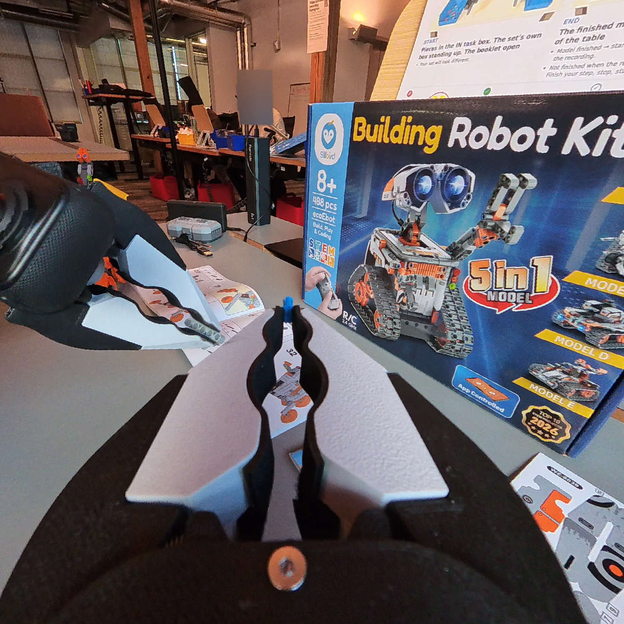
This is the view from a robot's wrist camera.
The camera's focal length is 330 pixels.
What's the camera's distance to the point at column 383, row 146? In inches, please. approx. 11.8 in
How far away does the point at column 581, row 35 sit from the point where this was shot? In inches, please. approx. 12.1 in
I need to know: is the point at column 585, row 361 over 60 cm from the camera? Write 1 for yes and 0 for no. 0
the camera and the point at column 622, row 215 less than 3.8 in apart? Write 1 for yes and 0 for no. 0
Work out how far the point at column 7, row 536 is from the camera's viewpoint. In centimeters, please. approx. 17.0 cm
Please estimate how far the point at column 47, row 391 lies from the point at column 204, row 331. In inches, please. approx. 6.3 in
